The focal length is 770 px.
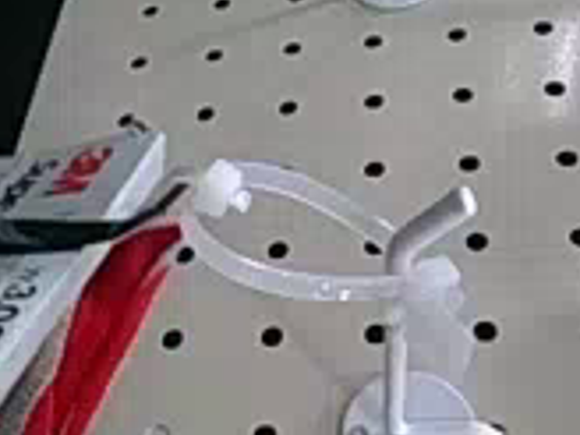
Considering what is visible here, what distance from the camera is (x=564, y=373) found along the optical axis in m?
0.196

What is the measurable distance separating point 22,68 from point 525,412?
0.833 feet

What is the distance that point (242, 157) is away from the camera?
256mm

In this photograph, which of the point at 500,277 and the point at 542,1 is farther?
the point at 542,1

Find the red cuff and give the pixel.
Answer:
(83,362)

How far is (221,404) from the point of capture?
0.204 m

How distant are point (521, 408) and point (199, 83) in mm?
159

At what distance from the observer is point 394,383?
0.159 metres

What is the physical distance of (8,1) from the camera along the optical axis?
14.38 inches

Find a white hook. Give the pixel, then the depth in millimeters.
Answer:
(408, 433), 187 millimeters

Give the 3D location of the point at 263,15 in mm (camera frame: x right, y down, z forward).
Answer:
(-10, -76, 296)

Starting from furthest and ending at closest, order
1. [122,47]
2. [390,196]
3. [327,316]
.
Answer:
[122,47] → [390,196] → [327,316]

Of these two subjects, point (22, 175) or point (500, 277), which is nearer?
point (22, 175)

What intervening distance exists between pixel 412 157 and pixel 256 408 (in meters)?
0.095

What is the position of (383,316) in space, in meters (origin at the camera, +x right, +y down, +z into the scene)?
(0.026, 0.028, 0.212)

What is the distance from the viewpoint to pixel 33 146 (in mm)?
276

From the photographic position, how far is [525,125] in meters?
0.246

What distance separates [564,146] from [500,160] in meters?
0.020

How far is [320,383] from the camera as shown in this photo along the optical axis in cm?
20.3
